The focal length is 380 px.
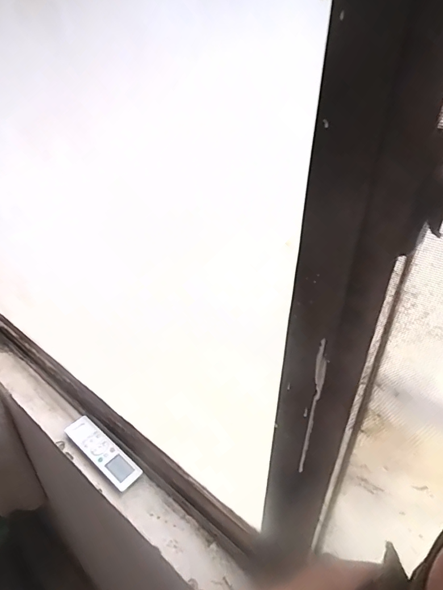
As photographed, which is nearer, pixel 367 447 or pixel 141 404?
pixel 367 447

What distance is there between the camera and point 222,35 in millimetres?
437

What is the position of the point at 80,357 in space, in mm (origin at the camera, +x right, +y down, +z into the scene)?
(-591, 262, 1616)

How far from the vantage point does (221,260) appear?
1.238 meters

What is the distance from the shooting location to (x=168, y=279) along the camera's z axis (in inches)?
64.03

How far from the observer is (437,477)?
0.332m

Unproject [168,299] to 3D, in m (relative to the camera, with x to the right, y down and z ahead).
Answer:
(-0.241, 0.019, 1.742)

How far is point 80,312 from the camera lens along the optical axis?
60.65 inches

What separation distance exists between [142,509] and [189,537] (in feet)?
0.306

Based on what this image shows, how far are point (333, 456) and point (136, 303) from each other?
1393 mm

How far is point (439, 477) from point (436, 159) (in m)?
0.269

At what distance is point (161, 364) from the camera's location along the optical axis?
173.0 centimetres

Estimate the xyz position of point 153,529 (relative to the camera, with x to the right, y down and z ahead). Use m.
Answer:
(-0.113, 0.386, 0.633)

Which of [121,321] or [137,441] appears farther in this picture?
[121,321]

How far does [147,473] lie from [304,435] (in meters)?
0.439

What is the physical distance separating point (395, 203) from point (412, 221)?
0.054 ft

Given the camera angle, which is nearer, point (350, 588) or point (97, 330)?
point (350, 588)

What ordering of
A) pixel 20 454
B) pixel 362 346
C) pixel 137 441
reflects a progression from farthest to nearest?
pixel 20 454 → pixel 137 441 → pixel 362 346

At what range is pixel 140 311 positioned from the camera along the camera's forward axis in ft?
5.526

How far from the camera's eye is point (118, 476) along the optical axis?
691mm

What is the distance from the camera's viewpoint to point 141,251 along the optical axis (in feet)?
4.999

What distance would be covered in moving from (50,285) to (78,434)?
76.7cm

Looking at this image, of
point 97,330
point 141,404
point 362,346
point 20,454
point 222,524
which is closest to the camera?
point 362,346
